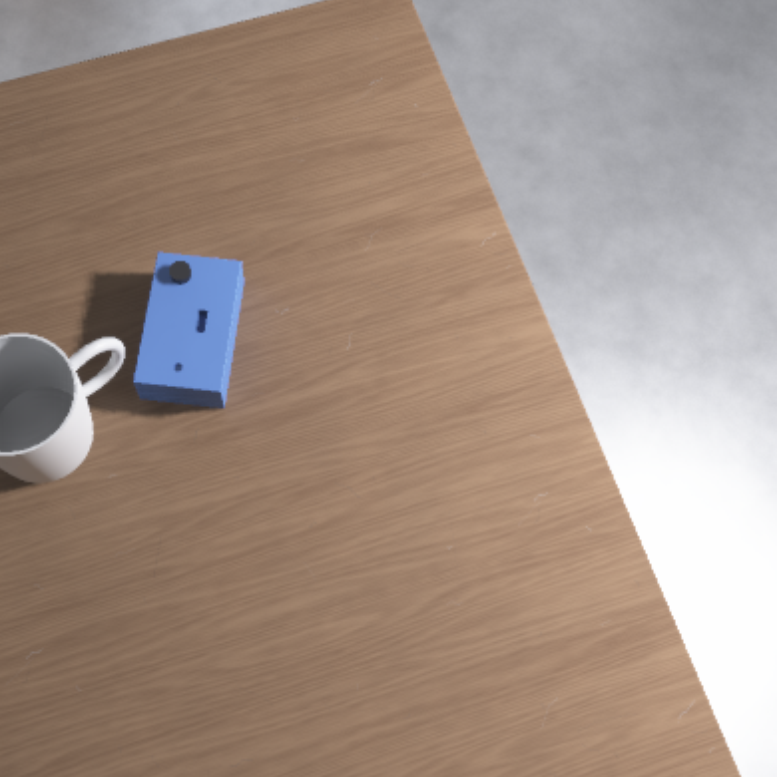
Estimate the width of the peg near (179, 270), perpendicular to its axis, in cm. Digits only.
1.7
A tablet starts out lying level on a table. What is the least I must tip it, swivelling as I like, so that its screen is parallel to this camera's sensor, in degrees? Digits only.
20
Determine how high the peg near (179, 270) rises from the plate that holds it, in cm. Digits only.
0.8
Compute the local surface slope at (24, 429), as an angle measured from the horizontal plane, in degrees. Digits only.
0
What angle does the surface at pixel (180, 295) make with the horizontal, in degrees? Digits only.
0
